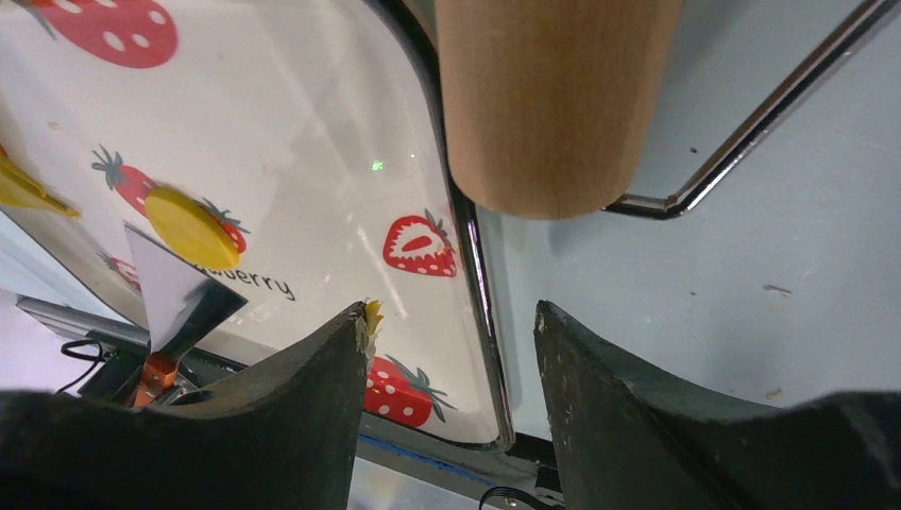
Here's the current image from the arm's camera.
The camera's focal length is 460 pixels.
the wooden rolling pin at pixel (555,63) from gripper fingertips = 9.5 cm
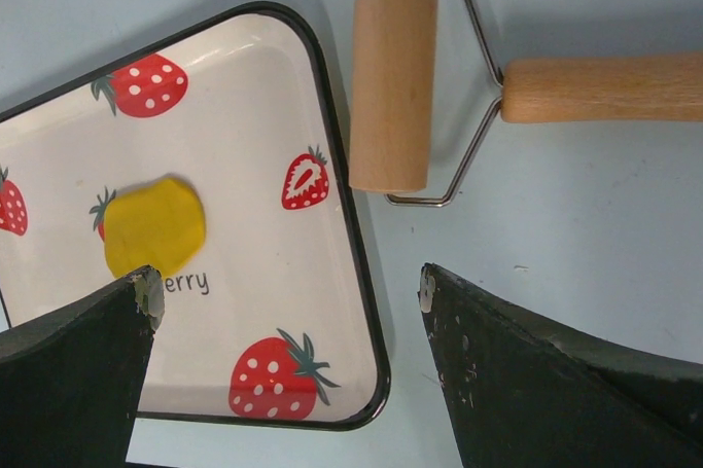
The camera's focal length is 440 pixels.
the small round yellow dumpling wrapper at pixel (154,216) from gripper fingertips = 20.1 cm
